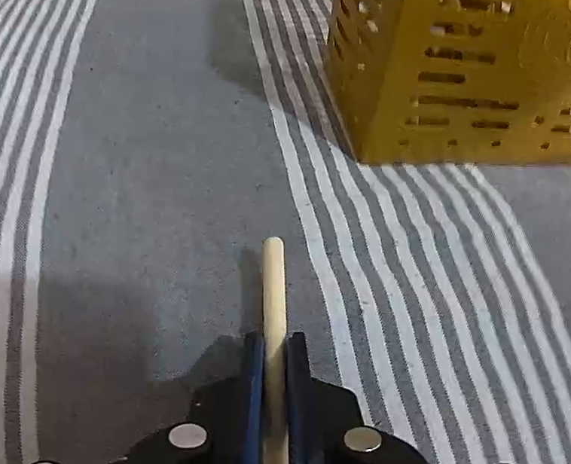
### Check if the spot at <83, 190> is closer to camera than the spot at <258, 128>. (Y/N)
Y

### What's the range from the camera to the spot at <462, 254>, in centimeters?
15.8 centimetres

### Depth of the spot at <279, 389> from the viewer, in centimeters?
11.4 centimetres

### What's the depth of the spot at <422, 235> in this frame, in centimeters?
16.2 centimetres

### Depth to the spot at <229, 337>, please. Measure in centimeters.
13.2 centimetres

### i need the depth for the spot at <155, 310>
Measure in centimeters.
13.4 centimetres

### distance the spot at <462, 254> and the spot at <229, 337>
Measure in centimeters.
8.7 centimetres

